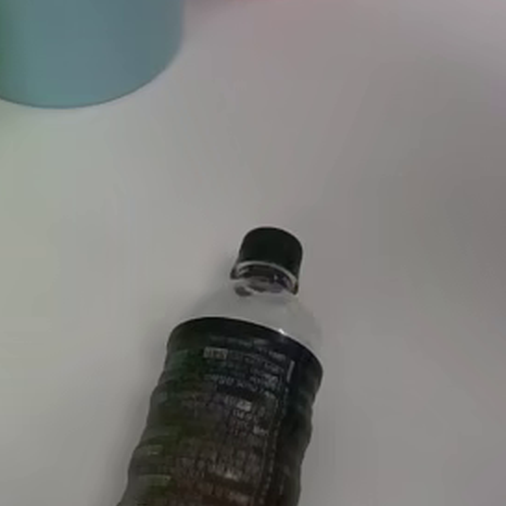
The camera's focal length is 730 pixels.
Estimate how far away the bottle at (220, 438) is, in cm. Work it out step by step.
Actual span ~ 6.4 cm
Endpoints: (147, 416), (303, 463)
Apparent span = sqrt((303 - 147)**2 + (463 - 416)**2) = 163 px
Depth = focal length * actual span / apparent span = 730 * 6.4 / 163 = 28.7 cm
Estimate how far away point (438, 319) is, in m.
0.367
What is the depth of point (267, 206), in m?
0.404
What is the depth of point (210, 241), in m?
0.389
